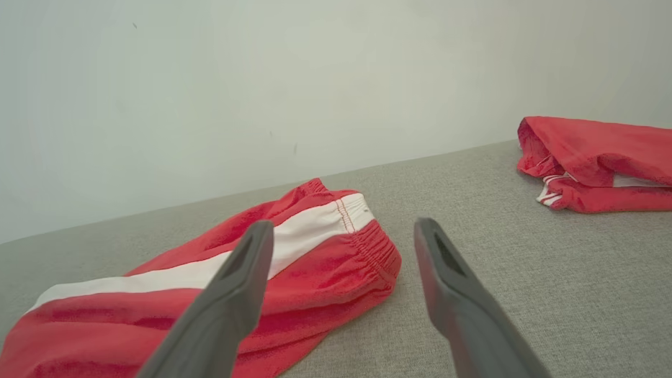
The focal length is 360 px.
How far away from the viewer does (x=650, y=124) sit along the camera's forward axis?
0.587 m

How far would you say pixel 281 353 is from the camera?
20.8cm

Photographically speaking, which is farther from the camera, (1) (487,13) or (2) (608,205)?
(1) (487,13)

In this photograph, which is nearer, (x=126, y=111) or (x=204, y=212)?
(x=204, y=212)

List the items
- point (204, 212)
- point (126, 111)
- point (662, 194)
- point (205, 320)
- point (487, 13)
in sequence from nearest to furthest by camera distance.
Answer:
point (205, 320) → point (662, 194) → point (204, 212) → point (487, 13) → point (126, 111)

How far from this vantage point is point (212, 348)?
0.221ft

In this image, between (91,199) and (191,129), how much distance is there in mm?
262

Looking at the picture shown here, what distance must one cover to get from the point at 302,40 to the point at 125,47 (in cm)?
28.5

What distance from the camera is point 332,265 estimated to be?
8.24 inches

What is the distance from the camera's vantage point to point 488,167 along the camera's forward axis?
39.1 cm

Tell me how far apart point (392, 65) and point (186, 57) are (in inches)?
13.11

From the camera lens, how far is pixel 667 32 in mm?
532

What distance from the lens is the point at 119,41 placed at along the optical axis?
0.600 m

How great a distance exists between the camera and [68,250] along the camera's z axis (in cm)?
39.3

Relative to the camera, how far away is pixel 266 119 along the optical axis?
0.634 m

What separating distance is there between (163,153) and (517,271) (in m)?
0.626

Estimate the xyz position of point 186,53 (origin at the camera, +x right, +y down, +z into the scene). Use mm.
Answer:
(-239, -217, 601)

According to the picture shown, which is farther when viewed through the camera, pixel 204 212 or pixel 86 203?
pixel 86 203

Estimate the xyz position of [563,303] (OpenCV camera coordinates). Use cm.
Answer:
(13.9, 7.0, 20.3)

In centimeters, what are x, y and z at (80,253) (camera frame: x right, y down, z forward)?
(-27.0, 6.8, 38.0)

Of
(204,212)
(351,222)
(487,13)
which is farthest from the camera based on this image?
(487,13)

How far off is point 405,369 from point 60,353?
19.5 cm

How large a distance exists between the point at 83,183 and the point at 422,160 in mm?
635
